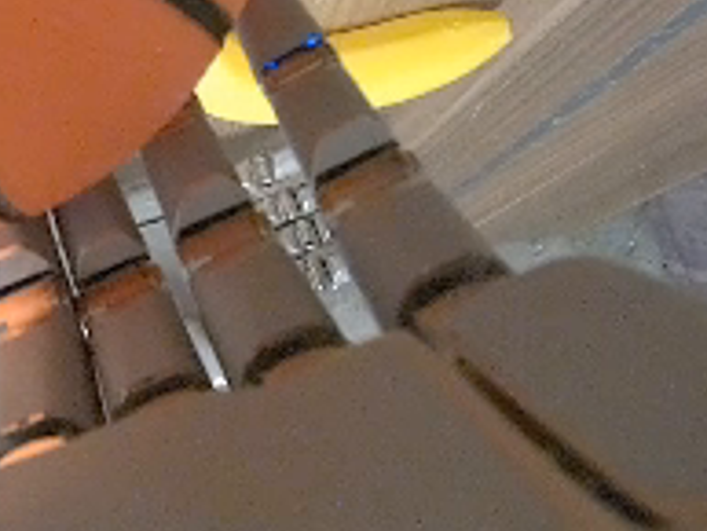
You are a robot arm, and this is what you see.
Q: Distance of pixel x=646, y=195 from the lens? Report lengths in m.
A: 0.90
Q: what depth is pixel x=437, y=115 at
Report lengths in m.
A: 0.54
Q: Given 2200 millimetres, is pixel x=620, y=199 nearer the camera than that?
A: Yes
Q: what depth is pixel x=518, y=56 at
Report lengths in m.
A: 0.48
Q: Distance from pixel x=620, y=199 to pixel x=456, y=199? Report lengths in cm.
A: 20
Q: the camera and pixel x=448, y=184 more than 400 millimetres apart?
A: Yes
